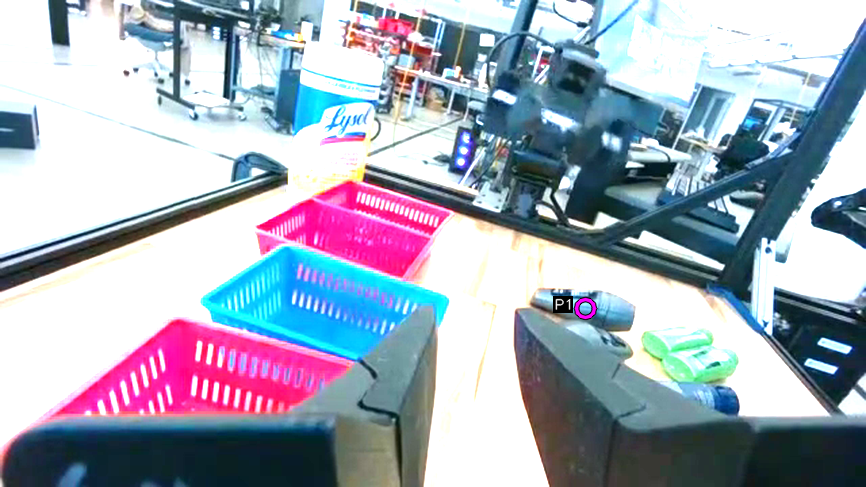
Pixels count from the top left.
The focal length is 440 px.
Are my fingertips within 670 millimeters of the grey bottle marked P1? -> Yep
